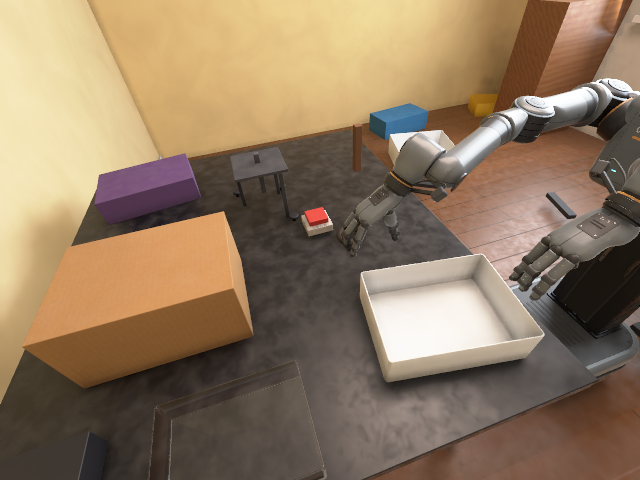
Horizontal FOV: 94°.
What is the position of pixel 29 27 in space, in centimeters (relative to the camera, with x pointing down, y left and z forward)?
(-97.3, 133.0, 137.9)

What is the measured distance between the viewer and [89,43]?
200.7 centimetres

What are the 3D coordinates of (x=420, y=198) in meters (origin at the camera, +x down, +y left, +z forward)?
(-0.319, -0.772, 2.314)

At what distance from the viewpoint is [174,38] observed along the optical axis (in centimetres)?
244.2

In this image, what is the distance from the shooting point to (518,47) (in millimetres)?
2623

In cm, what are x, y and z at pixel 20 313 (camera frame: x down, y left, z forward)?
(22.9, 93.2, 93.7)

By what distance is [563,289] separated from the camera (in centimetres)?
124.9

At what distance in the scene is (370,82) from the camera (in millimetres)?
3149

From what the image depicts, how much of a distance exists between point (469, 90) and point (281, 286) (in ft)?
12.589

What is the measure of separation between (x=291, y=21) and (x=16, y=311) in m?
2.784

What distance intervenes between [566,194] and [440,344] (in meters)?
2.298

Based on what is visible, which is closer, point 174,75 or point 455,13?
point 174,75

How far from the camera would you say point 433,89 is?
3.416m

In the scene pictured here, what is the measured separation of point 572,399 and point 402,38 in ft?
10.387

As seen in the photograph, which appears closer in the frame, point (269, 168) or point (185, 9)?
point (269, 168)

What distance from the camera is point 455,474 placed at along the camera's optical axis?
108.5 cm

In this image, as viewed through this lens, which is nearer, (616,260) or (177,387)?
(177,387)

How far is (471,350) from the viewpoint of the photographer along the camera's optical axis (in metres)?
0.553

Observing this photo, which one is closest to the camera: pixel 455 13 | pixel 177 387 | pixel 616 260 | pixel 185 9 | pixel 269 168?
pixel 177 387

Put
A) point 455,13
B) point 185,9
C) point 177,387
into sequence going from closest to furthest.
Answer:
point 177,387, point 185,9, point 455,13

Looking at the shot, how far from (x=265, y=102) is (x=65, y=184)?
6.735 ft

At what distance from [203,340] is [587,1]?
10.958 ft

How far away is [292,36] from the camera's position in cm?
267.9
